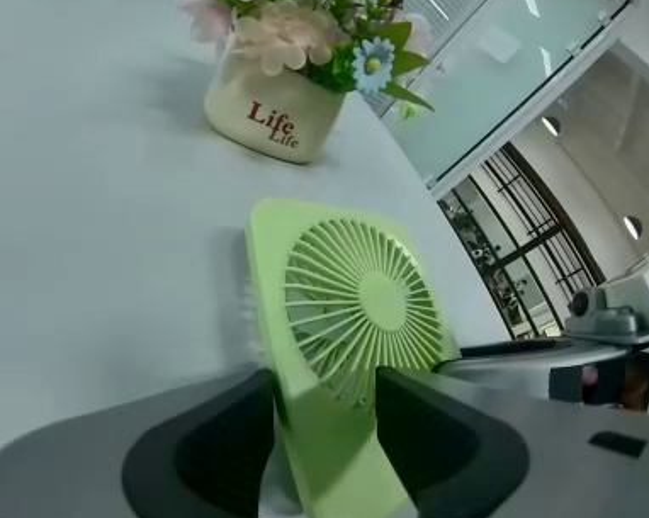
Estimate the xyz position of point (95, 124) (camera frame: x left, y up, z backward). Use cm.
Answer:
(16.7, 9.7, -13.6)

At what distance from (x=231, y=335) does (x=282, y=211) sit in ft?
0.231

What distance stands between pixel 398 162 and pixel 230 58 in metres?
0.313

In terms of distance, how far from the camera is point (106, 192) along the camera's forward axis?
0.403ft

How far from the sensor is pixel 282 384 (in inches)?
3.76

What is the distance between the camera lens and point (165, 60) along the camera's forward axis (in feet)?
0.703

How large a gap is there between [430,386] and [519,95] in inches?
80.31

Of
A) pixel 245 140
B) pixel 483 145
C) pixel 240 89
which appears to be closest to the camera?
pixel 240 89

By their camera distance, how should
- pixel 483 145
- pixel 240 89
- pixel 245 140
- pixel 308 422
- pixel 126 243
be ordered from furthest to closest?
pixel 483 145, pixel 245 140, pixel 240 89, pixel 126 243, pixel 308 422

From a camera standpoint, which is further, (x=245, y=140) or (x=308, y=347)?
(x=245, y=140)

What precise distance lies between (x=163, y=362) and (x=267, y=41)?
0.630 ft

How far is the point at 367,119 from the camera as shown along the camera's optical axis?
17.24 inches

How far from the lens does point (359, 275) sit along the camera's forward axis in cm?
13.2

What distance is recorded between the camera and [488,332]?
11.14 inches

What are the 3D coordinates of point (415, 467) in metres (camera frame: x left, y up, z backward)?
(-0.030, -0.070, -0.070)

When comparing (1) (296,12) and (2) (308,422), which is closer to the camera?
(2) (308,422)

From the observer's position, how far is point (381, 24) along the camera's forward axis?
0.134 meters

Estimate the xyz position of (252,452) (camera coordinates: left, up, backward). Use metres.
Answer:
(0.024, -0.066, -0.074)

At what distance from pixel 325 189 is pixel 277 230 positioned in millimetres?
135

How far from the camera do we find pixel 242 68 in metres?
0.157

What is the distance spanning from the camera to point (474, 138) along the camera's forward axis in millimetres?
1543

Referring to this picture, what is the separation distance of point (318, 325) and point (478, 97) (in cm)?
206.6

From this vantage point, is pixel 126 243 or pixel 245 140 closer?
pixel 126 243
